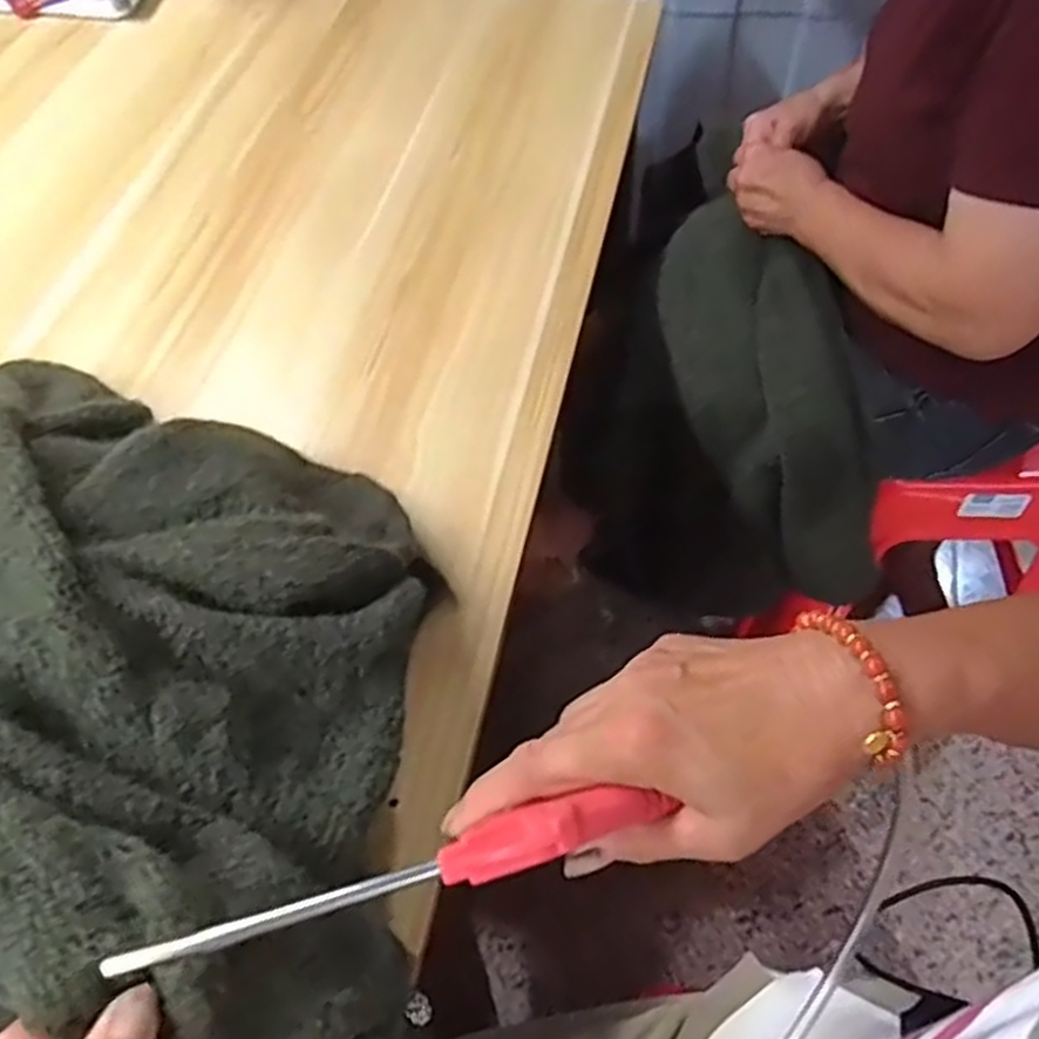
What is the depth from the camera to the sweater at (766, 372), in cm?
81.5
